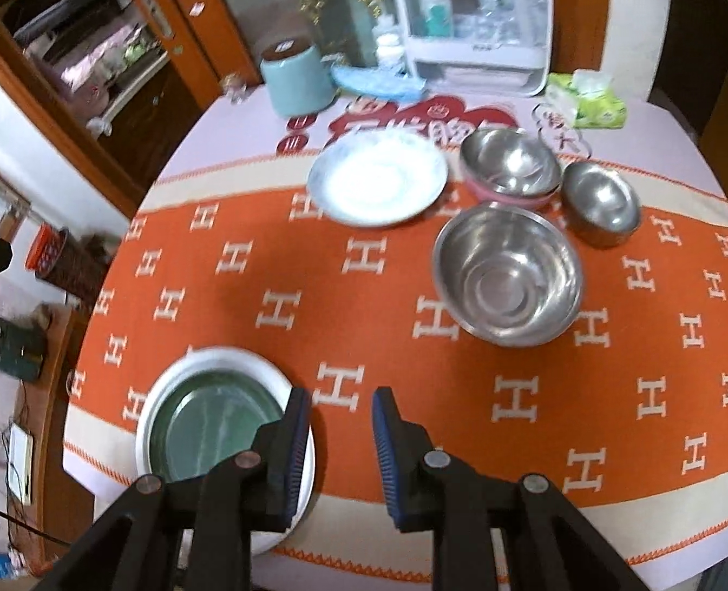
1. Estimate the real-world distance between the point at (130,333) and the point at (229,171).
31.0 centimeters
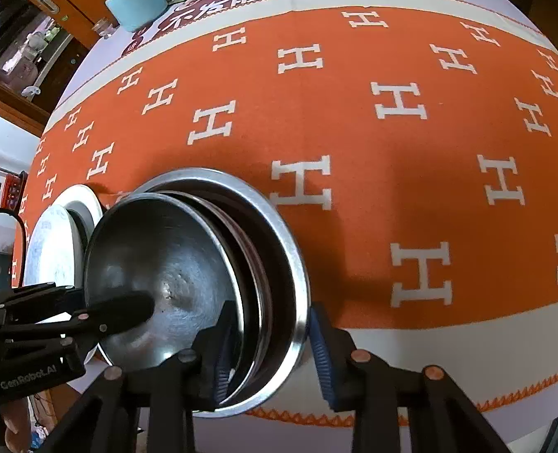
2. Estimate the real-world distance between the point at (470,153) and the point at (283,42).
22.4 centimeters
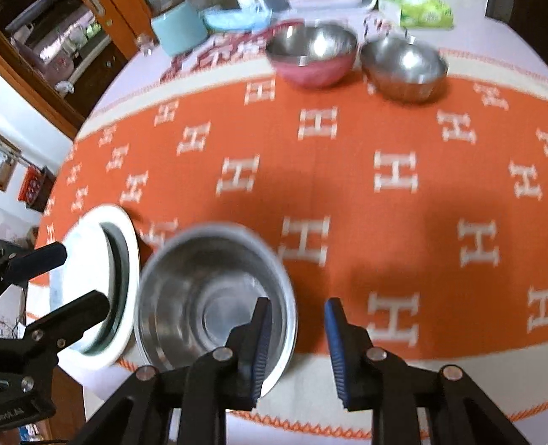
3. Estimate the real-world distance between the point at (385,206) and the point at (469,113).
19.4 centimeters
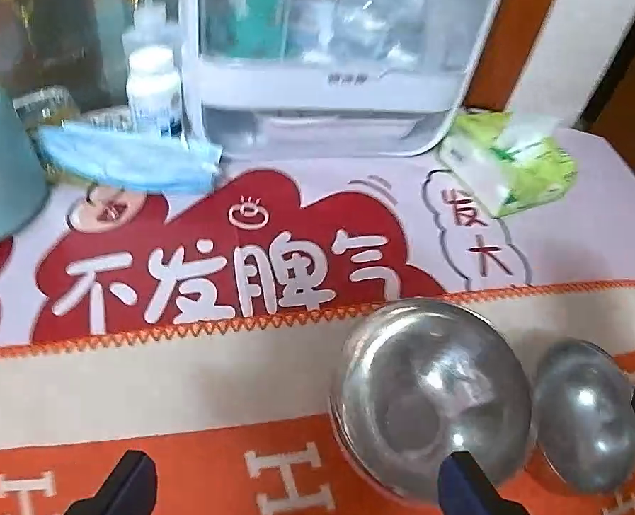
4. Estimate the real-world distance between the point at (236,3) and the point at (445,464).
34.4 centimeters
